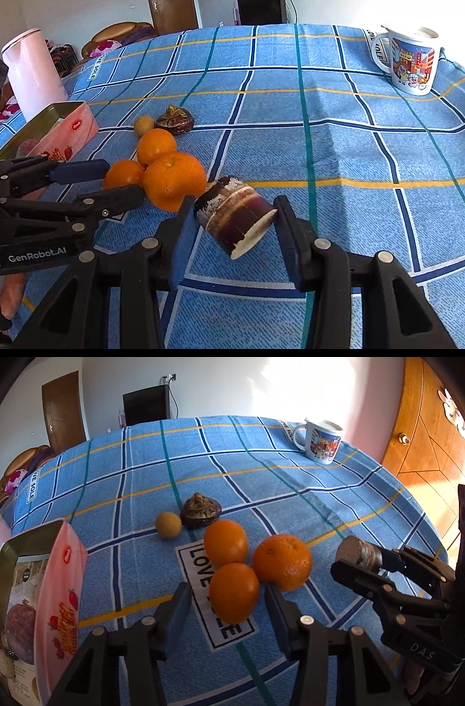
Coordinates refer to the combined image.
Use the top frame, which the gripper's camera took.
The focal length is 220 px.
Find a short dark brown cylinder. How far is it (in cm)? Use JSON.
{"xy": [235, 220], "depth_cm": 9.4}
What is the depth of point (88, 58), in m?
2.780
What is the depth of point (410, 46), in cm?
20.4
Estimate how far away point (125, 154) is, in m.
0.218
